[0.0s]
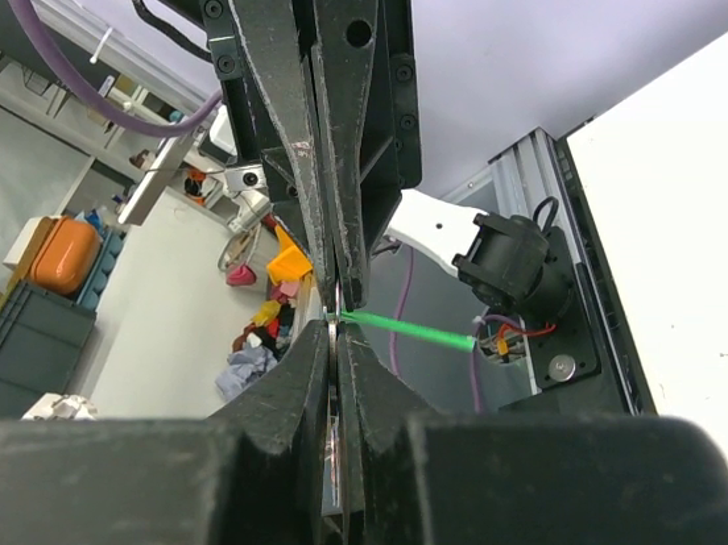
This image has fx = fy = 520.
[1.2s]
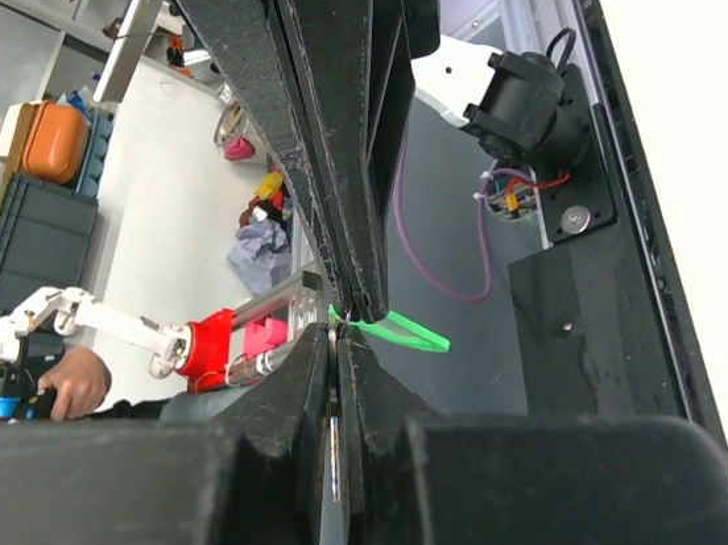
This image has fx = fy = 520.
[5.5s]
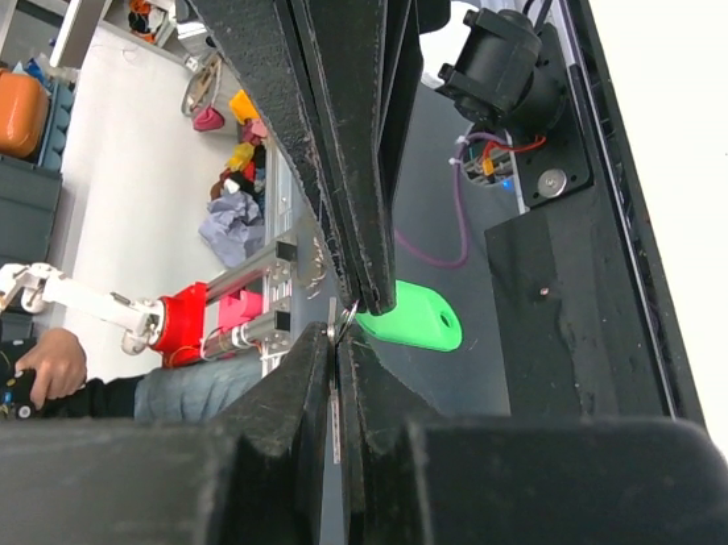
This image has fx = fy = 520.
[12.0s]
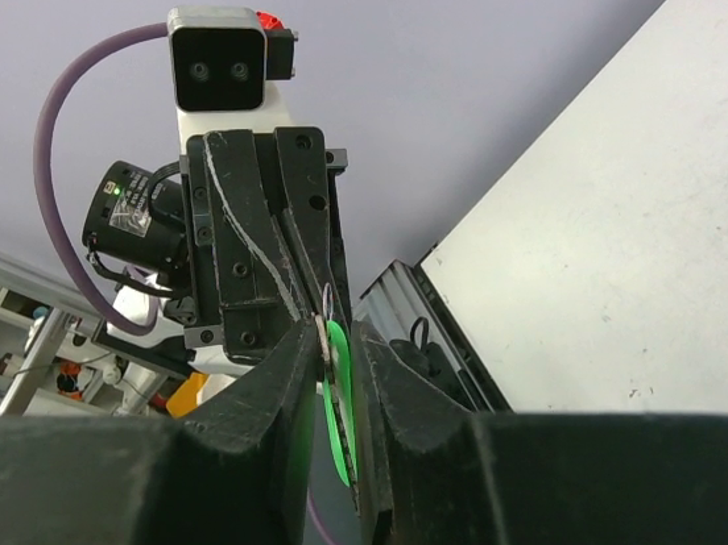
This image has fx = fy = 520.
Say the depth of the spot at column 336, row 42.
Somewhere near 64.4cm.
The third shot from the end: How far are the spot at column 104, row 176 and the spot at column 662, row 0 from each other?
244.8cm
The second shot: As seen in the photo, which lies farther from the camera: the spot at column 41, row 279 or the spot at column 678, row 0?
The spot at column 41, row 279 is further.
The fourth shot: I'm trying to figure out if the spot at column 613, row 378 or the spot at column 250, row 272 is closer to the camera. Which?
The spot at column 250, row 272 is nearer the lens.
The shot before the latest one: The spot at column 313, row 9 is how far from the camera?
The camera is 9.6cm from the spot at column 313, row 9.
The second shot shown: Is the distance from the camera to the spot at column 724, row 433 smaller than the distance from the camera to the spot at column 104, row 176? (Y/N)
Y
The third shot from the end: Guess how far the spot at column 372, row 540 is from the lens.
It's 6.3cm away.
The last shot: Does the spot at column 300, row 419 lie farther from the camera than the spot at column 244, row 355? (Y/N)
N
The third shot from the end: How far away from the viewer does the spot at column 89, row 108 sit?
Approximately 257.8cm.
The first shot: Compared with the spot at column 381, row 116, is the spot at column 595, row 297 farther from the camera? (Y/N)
Y
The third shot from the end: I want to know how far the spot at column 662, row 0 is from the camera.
51.7cm or so.
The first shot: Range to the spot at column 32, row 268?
Looks like 223.8cm.
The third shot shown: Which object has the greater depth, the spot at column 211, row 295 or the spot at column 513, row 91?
My answer is the spot at column 211, row 295.
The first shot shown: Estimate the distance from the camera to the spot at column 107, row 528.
Somewhere near 2.9cm.
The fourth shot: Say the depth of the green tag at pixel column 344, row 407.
Maybe 15.9cm.
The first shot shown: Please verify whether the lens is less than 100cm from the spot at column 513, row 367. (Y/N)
Y
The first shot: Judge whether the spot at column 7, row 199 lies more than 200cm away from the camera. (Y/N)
Y
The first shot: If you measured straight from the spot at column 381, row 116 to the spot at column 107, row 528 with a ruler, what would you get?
Close to 17.8cm.
